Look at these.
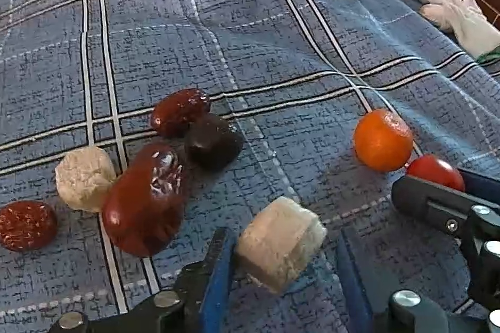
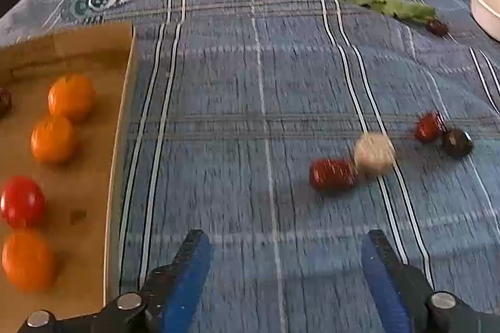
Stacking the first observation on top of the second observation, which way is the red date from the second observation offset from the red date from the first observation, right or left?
right

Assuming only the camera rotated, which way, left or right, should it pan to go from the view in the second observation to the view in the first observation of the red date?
right

